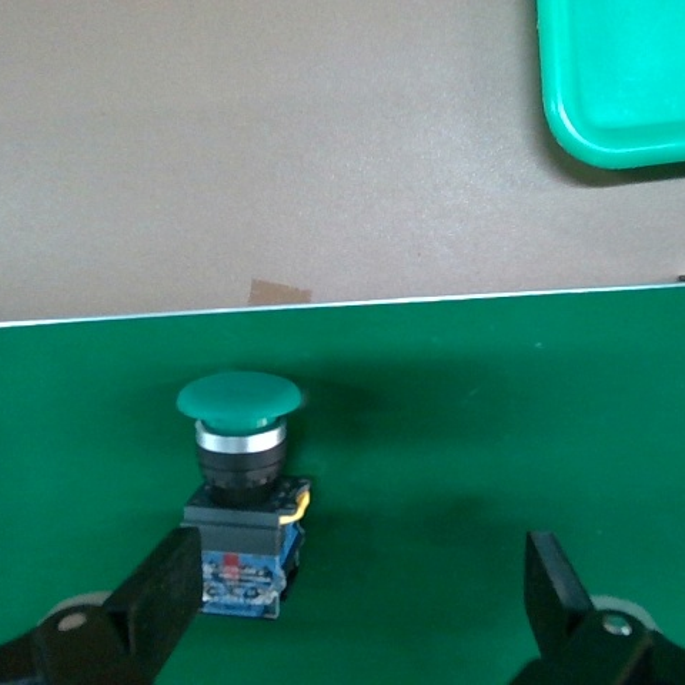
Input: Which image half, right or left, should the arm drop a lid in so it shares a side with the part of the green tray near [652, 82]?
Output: right
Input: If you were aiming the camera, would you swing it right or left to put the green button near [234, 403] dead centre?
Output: left
